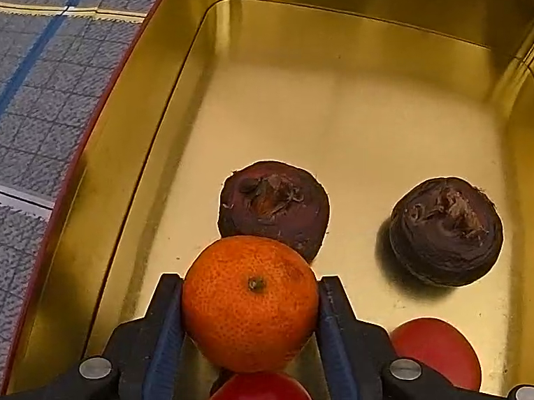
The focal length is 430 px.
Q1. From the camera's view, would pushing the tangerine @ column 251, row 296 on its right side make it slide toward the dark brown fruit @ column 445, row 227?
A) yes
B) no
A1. B)

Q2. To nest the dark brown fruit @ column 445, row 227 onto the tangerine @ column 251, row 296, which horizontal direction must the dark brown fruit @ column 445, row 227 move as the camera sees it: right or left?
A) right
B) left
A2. B)

